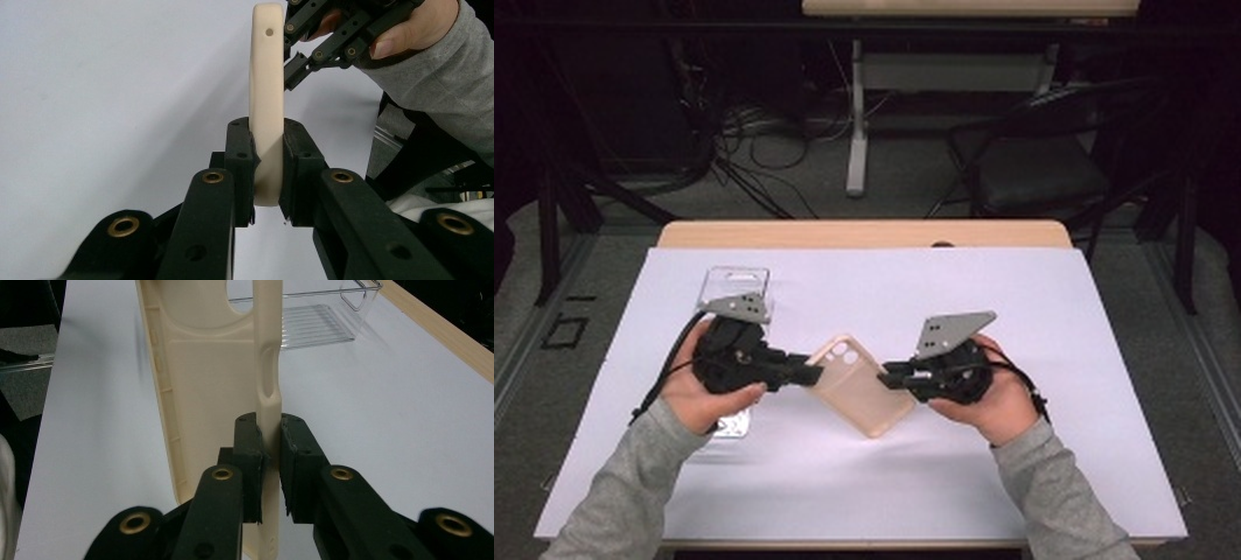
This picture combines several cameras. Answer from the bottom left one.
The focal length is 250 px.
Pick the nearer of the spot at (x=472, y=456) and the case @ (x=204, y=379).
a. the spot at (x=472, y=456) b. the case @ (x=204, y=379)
b
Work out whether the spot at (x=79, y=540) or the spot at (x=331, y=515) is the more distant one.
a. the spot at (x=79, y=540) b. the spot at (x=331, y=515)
a
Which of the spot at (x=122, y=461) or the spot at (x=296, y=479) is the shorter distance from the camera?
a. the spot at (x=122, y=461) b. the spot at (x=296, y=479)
b
